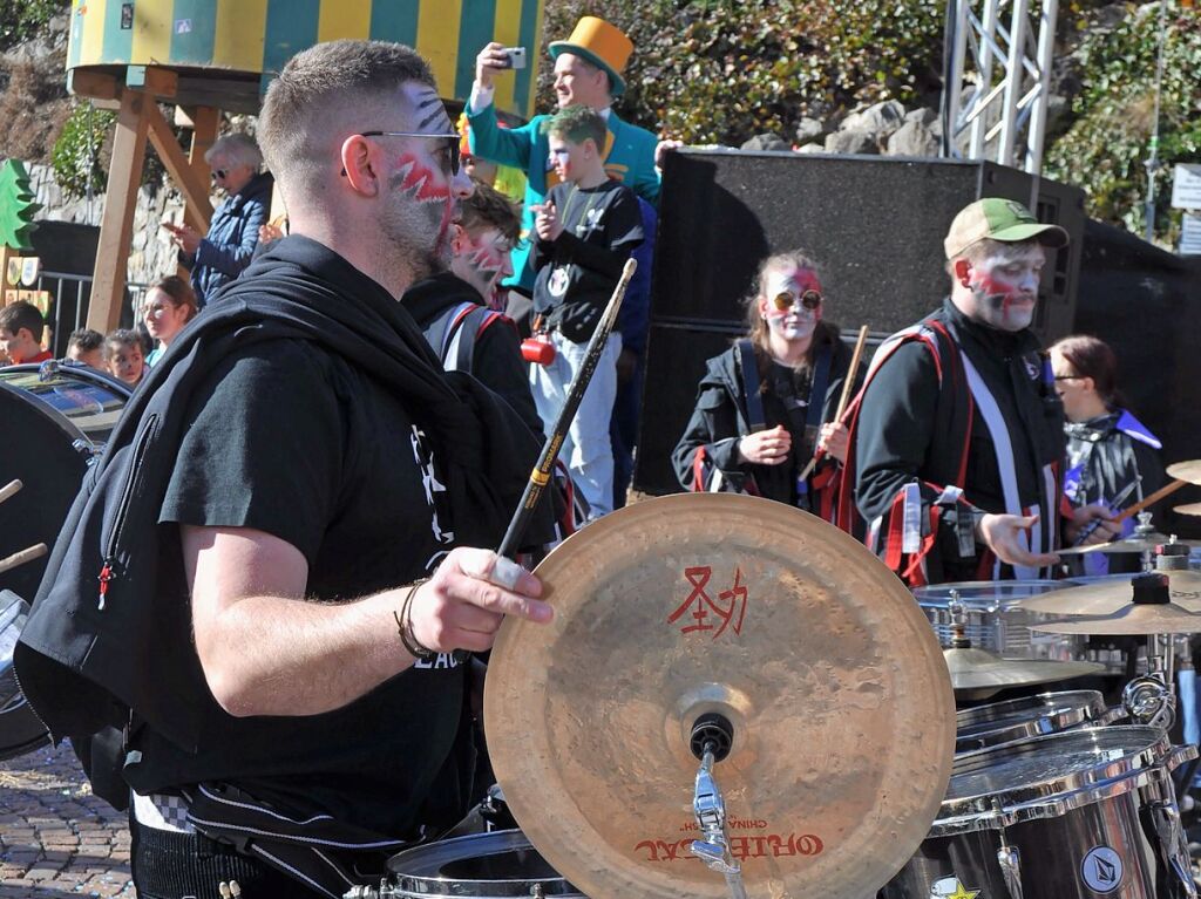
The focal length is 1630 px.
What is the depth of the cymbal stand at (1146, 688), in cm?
330.1
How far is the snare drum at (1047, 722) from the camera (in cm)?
332.6
